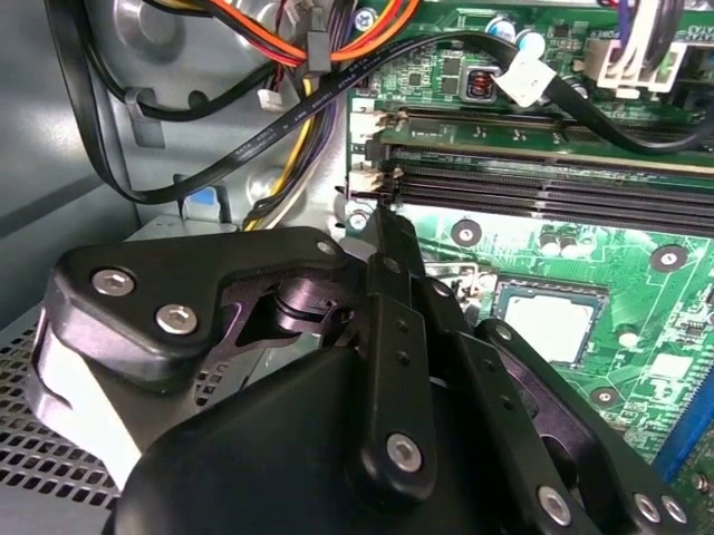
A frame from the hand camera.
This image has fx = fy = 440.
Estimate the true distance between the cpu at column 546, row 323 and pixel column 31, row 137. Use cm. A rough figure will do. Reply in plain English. The straight-line distance between the cpu at column 546, row 323 and pixel column 31, row 137 is 21 centimetres.
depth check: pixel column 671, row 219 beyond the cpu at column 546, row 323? Nope.
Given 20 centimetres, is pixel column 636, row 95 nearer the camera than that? Yep.
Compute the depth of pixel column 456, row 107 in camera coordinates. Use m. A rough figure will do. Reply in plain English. Pixel column 456, row 107 sits 0.15 metres from the camera.
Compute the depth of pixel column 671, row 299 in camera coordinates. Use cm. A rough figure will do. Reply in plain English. Pixel column 671, row 299 lies at roughly 17 centimetres from the camera.
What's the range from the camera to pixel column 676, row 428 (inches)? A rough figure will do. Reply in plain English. The range from the camera to pixel column 676, row 428 is 8 inches.
